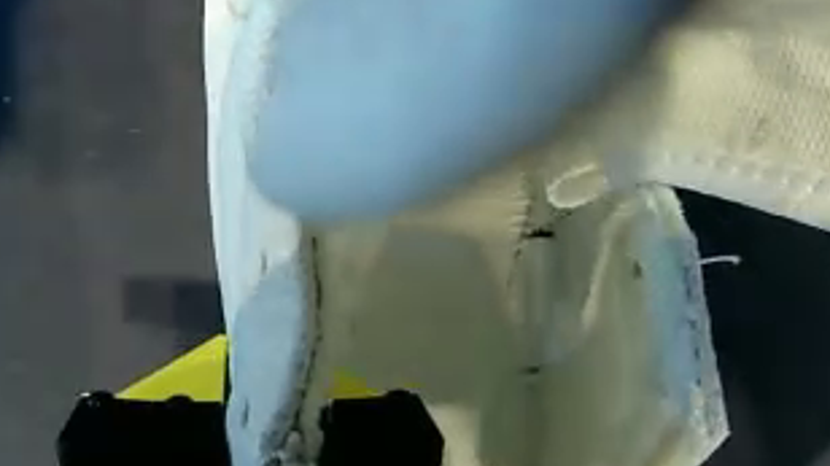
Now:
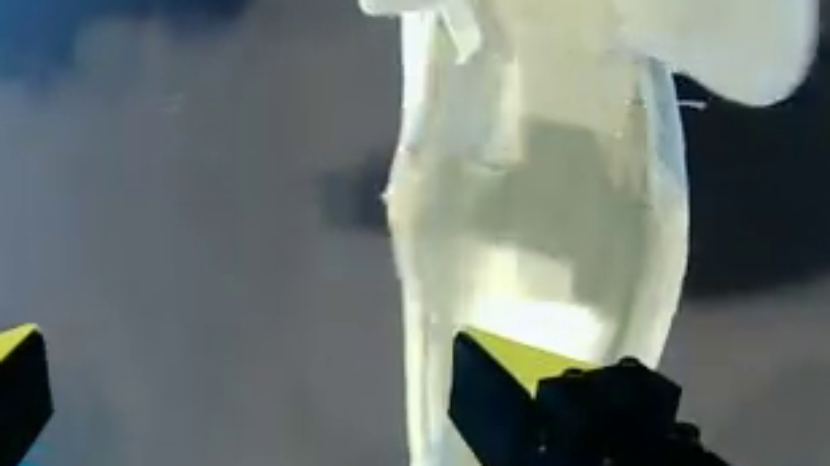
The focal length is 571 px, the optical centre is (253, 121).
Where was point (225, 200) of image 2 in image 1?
[5, 361]
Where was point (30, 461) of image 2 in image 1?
out of view
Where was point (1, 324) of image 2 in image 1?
out of view
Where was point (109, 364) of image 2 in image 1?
out of view
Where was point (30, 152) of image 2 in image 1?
out of view
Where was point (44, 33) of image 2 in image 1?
out of view
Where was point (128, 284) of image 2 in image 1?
out of view
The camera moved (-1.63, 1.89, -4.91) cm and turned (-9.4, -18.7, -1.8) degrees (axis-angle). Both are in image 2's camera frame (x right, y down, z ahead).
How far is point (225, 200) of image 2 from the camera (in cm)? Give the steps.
Same point in image 1: (5, 361)
Lens distortion: too large to triangulate
Depth ≈ 28.2 cm
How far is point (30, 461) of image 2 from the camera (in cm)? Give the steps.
Same point in image 1: out of view, so can't triangulate
Depth ≈ 42.7 cm
